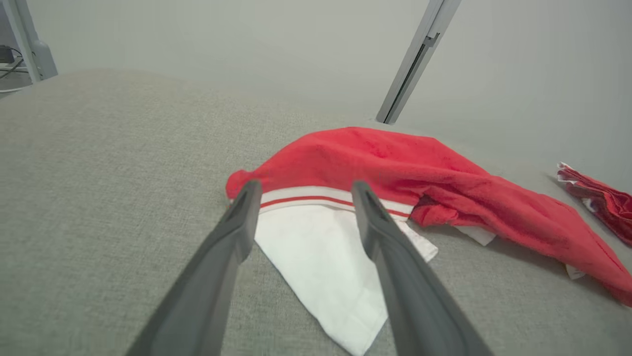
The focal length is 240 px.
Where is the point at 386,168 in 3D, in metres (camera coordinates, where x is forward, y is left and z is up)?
(0.208, -0.061, 0.000)

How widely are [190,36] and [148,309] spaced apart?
0.68m

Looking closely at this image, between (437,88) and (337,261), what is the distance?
0.67 metres

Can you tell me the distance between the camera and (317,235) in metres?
0.20

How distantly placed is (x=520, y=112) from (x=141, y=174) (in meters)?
0.94

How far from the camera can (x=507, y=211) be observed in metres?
0.21

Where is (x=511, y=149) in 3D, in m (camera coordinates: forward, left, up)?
(0.799, -0.660, 0.065)

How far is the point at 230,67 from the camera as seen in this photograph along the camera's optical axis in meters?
0.67

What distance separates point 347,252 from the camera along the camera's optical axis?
0.19m

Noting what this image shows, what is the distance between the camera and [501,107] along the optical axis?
0.71m

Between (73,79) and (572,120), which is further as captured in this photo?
(572,120)

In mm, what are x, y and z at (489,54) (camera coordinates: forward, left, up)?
(622, -457, 301)

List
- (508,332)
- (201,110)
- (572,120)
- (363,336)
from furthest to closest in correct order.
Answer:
(572,120), (201,110), (508,332), (363,336)

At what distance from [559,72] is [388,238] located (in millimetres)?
909

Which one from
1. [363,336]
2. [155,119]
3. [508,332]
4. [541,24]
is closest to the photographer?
[363,336]

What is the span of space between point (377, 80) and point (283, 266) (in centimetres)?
62.9

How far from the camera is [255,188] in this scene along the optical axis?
0.320ft

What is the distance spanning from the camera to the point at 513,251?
244 millimetres

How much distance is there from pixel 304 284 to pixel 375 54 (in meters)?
0.63

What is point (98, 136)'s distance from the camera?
0.23 meters

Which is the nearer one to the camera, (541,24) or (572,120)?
(541,24)

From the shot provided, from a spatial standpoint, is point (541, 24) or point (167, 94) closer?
point (167, 94)

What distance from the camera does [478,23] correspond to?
1.901 ft
